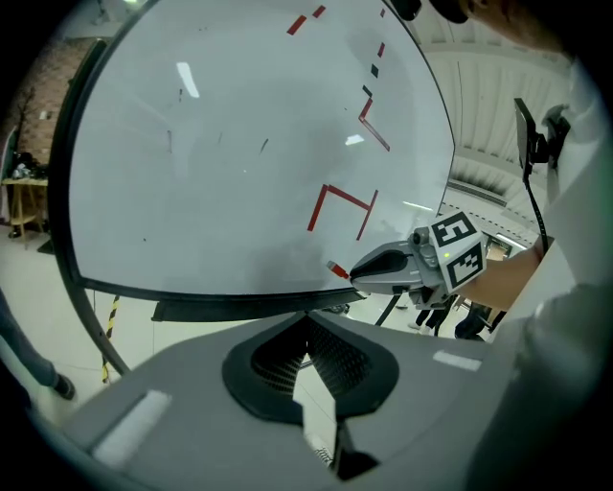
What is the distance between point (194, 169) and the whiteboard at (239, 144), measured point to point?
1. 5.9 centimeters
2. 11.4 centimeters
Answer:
1
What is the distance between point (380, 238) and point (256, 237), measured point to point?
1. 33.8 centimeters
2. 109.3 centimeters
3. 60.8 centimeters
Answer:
1
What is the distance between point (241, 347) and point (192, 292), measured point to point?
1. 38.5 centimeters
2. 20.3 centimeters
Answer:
2
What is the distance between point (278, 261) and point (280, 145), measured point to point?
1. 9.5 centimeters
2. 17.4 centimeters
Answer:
2
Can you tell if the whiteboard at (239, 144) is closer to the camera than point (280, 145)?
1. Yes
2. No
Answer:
1
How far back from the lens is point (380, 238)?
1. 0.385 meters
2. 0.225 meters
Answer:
1
